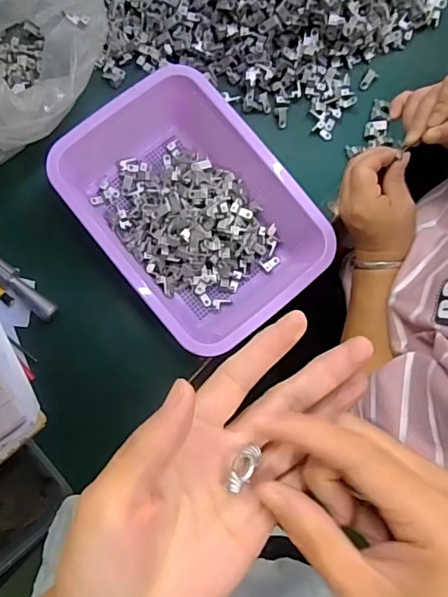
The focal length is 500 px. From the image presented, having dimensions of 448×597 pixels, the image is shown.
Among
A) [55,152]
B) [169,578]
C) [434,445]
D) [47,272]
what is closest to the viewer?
[169,578]

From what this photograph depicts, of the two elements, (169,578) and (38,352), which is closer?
(169,578)

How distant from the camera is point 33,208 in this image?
0.552 m

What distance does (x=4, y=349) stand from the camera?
1.421ft

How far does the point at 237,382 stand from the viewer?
20.9 centimetres

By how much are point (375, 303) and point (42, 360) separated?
13.80 inches

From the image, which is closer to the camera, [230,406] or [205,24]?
[230,406]

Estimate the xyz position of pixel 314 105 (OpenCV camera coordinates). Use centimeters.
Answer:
(10.6, -23.0, 61.5)

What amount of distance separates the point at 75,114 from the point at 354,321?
1.243 ft

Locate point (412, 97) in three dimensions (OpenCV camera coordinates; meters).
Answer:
(0.180, -0.194, 0.508)

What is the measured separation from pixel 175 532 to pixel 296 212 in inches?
15.85

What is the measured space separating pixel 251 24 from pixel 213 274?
0.946 ft

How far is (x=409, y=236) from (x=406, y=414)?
175 mm

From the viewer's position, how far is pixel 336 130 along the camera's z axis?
61.9cm

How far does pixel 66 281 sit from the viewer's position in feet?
1.797

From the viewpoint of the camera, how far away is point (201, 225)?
531mm

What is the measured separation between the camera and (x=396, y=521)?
18.4 centimetres

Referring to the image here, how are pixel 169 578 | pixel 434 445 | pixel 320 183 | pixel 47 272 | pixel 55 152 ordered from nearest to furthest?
pixel 169 578 → pixel 434 445 → pixel 55 152 → pixel 47 272 → pixel 320 183

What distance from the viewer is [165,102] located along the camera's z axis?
567 mm

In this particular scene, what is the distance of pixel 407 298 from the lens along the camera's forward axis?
1.586 feet

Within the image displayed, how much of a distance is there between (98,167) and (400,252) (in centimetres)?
33.2

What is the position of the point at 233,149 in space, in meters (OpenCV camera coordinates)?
(0.009, -0.162, 0.553)

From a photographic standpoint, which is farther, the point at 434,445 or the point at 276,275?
the point at 276,275
